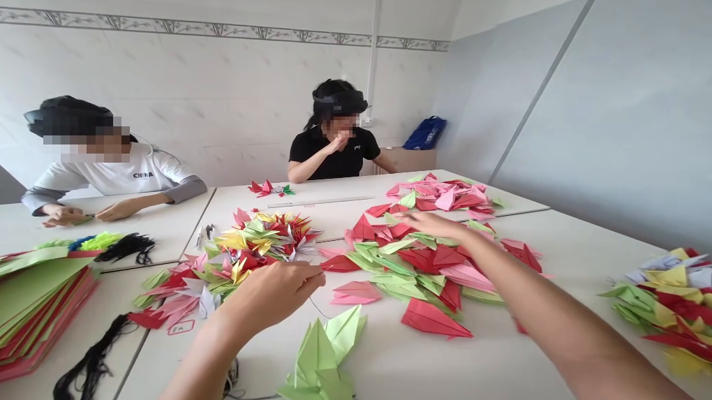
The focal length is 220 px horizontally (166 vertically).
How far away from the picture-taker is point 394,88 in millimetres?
2057

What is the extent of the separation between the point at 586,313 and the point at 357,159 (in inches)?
43.97

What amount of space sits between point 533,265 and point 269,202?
0.835 m

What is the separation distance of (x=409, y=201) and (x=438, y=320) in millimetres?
552

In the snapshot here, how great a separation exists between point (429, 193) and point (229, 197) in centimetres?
83.0

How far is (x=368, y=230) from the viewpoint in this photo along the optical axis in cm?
62.0

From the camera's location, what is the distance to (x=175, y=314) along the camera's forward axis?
35.8 cm

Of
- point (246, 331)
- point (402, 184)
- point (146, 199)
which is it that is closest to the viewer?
point (246, 331)

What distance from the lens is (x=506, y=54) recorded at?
1.433 m

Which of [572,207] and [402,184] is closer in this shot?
[402,184]

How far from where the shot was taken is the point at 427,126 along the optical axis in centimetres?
211.0

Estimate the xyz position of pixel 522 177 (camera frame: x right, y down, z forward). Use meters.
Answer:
(1.108, -0.197, 1.617)

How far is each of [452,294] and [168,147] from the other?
2.238 metres

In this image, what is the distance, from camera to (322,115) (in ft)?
3.367

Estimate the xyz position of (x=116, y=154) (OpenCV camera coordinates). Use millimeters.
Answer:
(-894, -226, 761)

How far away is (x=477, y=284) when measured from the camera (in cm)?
47.2

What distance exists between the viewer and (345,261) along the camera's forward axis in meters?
0.505

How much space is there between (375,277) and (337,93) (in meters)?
0.879

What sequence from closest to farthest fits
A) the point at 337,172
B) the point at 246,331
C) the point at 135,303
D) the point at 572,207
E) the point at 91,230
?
the point at 246,331, the point at 135,303, the point at 91,230, the point at 337,172, the point at 572,207

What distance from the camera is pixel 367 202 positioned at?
892 mm

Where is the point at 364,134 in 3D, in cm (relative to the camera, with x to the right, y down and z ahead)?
(3.8, -45.2, 121.2)

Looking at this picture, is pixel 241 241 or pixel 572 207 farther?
pixel 572 207

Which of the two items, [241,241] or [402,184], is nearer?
[241,241]
